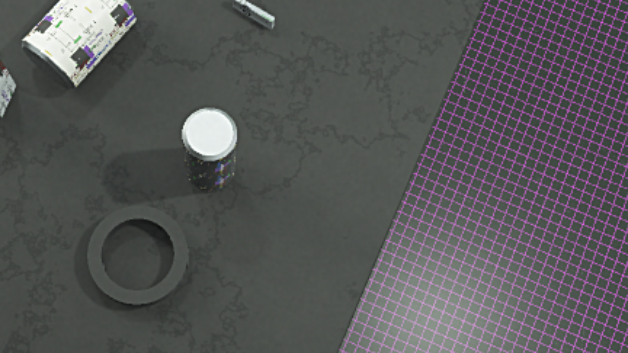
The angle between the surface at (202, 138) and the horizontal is 0 degrees.
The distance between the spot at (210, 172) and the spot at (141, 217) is 4in.
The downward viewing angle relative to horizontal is 75 degrees.
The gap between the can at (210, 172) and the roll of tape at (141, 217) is 2in.
